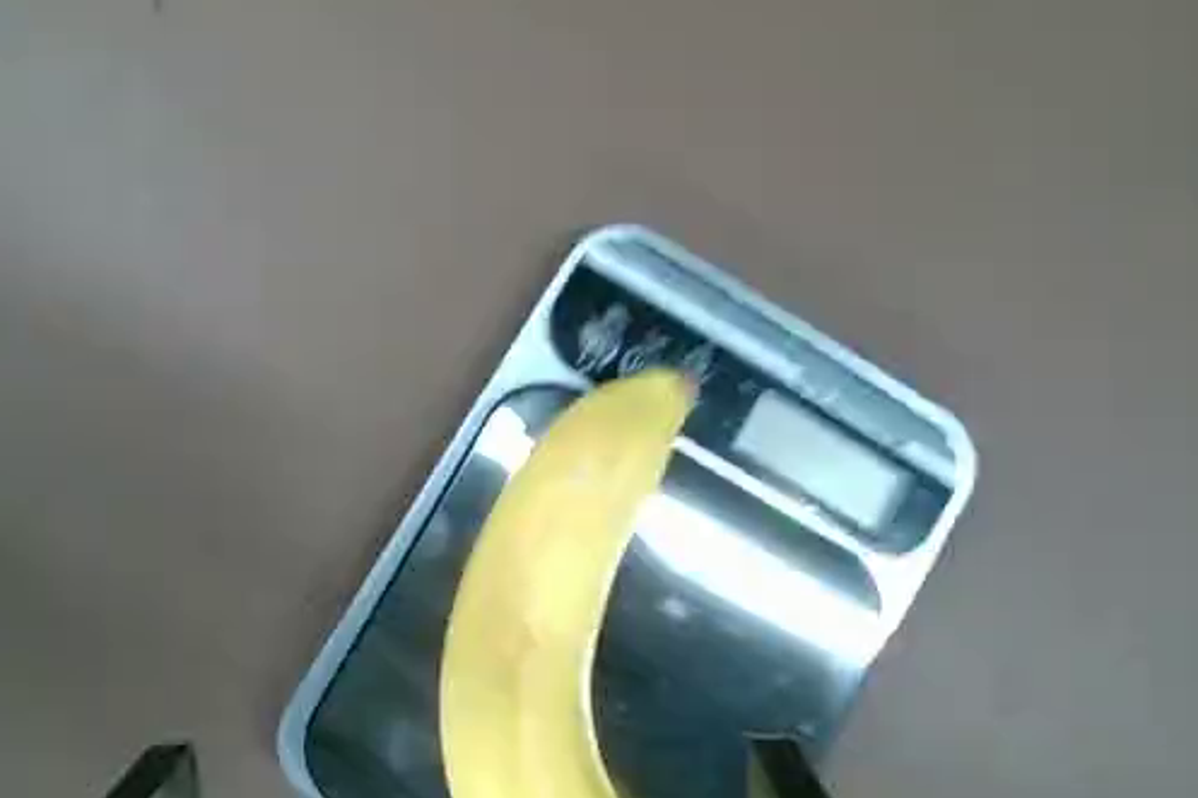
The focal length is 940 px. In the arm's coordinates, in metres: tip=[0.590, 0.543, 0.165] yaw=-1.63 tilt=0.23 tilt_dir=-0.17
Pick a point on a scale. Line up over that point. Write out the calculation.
Scale: at (820, 454)
Going straight down, the gripper lands at: (493, 670)
Error right in the picture ≈ 0.102 m
Error up in the picture ≈ 0.058 m
Picture right, in the arm's axes = (cos(yaw), sin(yaw)) = (cos(-1.63), sin(-1.63)) = (-0.059, -0.998)
Picture up, in the arm's axes = (-sin(yaw), cos(yaw)) = (0.998, -0.059)
Move = error right * picture right + error up * picture up = 0.102 * (-0.059, -0.998) + 0.058 * (0.998, -0.059) = (0.052, -0.105) m
Goal = tip + move = (0.590, 0.543) + (0.052, -0.105) = (0.642, 0.438) m
Distance to move = sqrt(0.052^2 + (-0.105)^2) = 0.117 m
Lined up before moving (within 0.02 m)? 0.117 >= 0.02, so no
